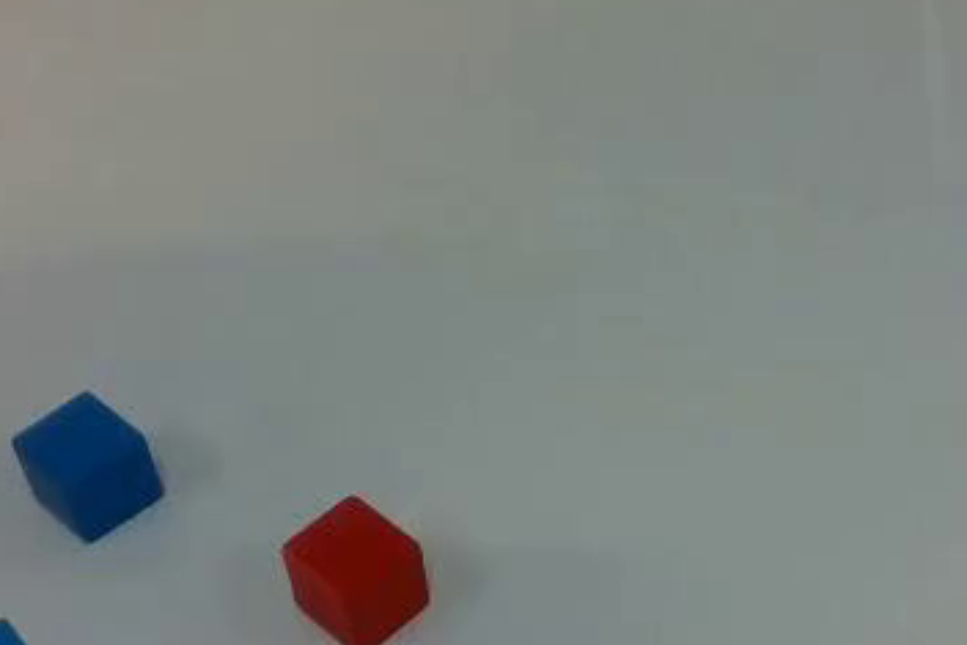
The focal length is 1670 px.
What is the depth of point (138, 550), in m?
0.517
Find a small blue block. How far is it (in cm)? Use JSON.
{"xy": [83, 456], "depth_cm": 50.3}
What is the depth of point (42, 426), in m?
0.511
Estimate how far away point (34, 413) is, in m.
0.559
